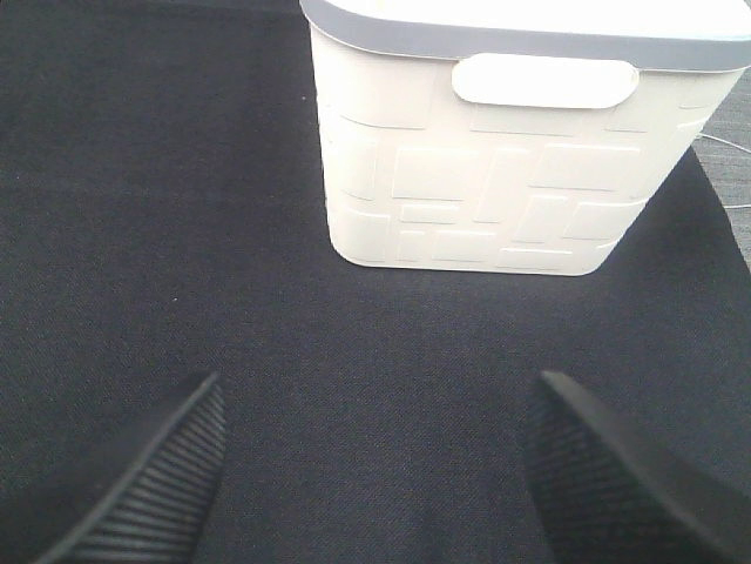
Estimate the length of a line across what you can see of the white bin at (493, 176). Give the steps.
Actual size ~ 20.8 cm
Edges: (320, 138), (695, 138)
Apparent size = 695 - 320 = 375 px
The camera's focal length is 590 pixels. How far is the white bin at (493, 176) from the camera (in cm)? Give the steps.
Distance from the camera = focal length * actual size / apparent size = 590 * 20.8 / 375 = 32.7 cm
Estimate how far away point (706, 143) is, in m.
0.57
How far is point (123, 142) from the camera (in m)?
0.51
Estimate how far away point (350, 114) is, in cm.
31.5
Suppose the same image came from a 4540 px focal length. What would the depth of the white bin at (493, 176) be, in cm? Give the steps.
Distance from the camera = focal length * actual size / apparent size = 4540 * 20.8 / 375 = 251.8 cm
